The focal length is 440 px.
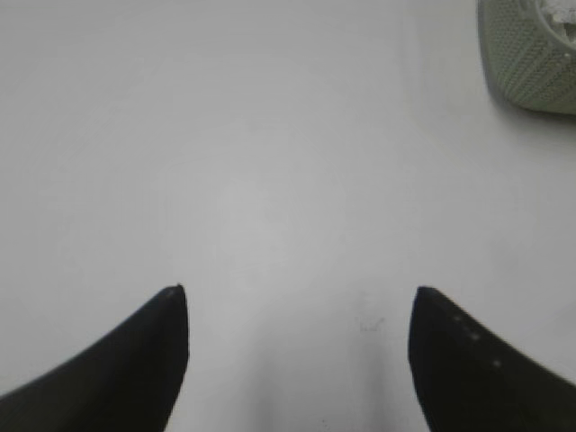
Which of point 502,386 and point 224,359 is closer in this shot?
point 502,386

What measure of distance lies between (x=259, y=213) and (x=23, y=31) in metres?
0.243

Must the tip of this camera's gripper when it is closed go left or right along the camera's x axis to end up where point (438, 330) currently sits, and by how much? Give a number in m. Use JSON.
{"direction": "right", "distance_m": 0.030}

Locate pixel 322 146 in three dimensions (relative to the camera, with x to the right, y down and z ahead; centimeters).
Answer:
(2.4, -4.3, 33.4)

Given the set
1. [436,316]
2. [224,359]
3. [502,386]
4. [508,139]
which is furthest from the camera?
[508,139]

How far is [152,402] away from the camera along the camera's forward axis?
0.095m

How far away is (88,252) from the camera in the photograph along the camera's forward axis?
1.014 ft

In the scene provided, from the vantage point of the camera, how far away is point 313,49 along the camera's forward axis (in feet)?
1.169

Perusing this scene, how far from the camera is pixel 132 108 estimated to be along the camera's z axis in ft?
1.117

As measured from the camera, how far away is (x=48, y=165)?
0.327 meters

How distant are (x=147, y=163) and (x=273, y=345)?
0.524 feet

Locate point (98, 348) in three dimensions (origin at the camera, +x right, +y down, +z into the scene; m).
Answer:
(-0.037, 0.028, 0.086)

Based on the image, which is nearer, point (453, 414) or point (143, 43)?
point (453, 414)

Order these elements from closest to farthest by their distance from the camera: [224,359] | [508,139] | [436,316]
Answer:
[436,316] < [224,359] < [508,139]

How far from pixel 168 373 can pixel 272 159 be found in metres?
0.238

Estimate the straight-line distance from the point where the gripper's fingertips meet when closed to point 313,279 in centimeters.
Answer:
18.7

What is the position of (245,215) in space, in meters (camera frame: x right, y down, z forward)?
(-0.033, 0.009, 0.319)

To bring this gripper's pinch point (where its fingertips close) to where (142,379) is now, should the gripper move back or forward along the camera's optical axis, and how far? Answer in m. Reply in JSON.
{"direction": "back", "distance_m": 0.031}

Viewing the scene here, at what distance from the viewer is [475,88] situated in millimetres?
348

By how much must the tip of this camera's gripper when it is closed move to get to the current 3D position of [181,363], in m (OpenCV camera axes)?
(-0.030, 0.009, -0.006)

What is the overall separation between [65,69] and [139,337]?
32.5 centimetres

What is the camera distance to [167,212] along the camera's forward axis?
318mm

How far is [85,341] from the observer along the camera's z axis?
0.293 metres

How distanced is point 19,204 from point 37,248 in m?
0.036

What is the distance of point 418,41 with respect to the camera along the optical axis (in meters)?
0.360

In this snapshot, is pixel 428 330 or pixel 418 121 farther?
pixel 418 121

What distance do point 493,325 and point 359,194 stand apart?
0.125 m
